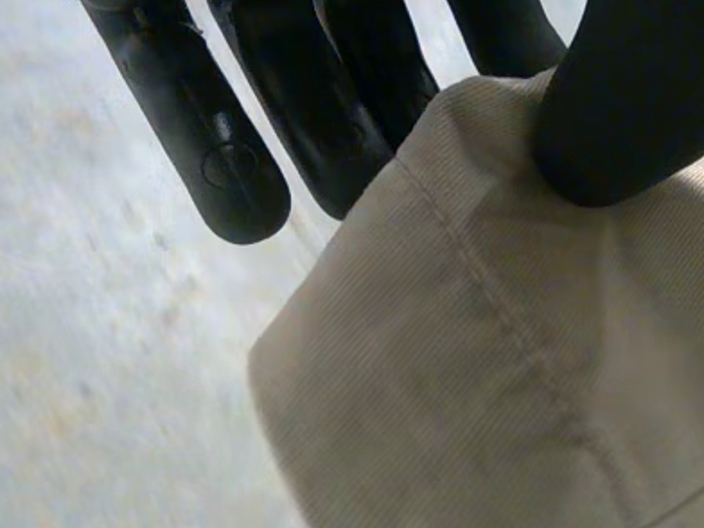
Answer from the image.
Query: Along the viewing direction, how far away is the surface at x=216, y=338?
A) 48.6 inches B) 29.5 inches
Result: B) 29.5 inches
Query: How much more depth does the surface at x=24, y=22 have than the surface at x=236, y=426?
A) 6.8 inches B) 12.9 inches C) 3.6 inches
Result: A) 6.8 inches
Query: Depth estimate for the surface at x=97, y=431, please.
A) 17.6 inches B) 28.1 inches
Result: B) 28.1 inches
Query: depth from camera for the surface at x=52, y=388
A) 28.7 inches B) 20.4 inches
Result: A) 28.7 inches
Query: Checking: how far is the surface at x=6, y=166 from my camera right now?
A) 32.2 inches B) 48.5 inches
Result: A) 32.2 inches
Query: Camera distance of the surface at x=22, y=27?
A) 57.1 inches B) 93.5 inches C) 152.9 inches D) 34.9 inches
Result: D) 34.9 inches
